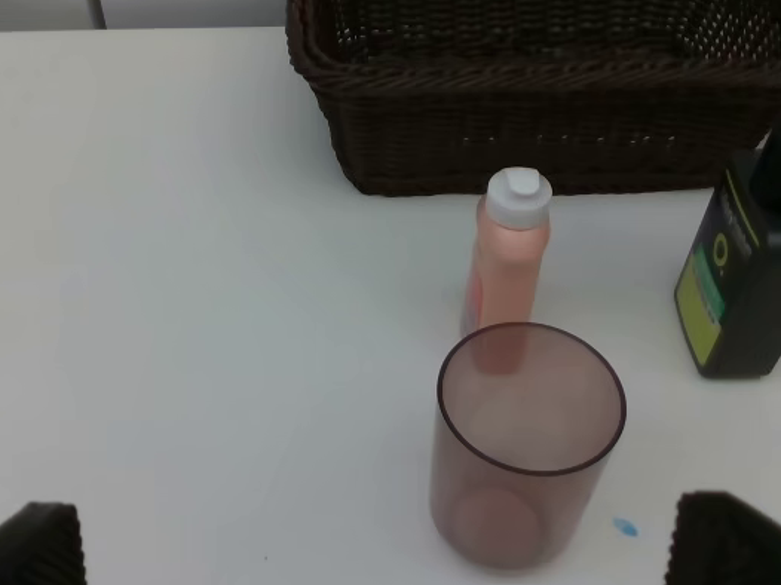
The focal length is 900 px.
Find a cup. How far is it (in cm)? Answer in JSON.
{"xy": [526, 443], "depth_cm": 40.6}
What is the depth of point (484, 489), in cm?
33.8
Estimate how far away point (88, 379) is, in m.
0.464
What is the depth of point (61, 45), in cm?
65.4
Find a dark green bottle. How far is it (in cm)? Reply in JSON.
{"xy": [749, 279], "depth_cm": 40.4}
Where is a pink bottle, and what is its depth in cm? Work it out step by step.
Pixel: (508, 263)
Edges: (474, 248), (542, 257)
Apparent size = √((542 - 474)² + (257 - 248)²) = 69 px
Real size ≈ 3.2 cm
Distance = focal length × real size / apparent size = 900 × 3.2 / 69 = 41.7 cm
